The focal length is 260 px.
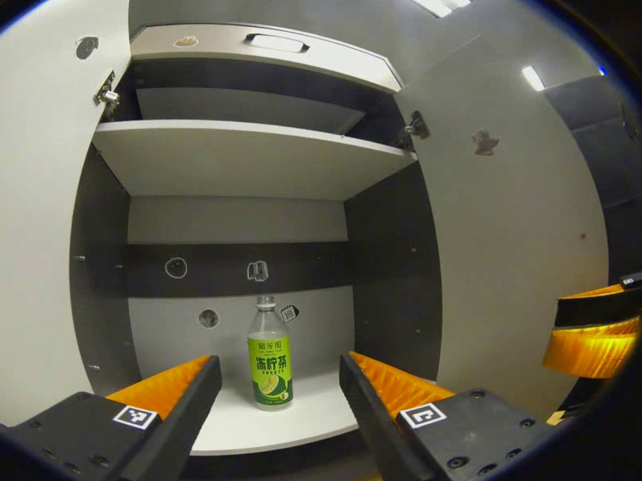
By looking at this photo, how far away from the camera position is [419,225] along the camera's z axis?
1.336 feet

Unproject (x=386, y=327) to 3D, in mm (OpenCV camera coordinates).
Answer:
(139, 199, 481)

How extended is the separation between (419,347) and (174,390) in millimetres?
407

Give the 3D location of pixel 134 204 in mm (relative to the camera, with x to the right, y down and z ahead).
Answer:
(-368, -83, 404)

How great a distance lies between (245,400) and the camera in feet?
1.135

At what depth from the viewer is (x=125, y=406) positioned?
0.058m

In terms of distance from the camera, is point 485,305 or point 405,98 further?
point 405,98

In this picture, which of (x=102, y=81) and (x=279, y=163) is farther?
(x=279, y=163)

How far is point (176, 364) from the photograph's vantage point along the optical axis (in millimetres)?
391

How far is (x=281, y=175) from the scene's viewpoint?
42.8 cm

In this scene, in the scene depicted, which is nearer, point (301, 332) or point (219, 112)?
point (219, 112)

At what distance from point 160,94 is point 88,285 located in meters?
0.382

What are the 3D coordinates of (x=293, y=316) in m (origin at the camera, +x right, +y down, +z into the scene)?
(-0.055, 0.184, 0.519)

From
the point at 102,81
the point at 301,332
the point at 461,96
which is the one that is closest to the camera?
the point at 102,81

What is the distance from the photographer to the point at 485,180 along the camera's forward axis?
277 mm

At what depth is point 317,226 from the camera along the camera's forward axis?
1.905 feet

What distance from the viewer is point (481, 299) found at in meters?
0.285

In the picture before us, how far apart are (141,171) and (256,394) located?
1.453ft

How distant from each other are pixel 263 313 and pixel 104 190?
318mm

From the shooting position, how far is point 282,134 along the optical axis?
299 millimetres

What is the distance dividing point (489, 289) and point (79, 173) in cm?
49.7

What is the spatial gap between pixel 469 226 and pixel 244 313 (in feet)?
1.427

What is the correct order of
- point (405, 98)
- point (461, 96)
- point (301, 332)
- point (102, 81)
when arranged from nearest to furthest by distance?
point (102, 81), point (461, 96), point (405, 98), point (301, 332)
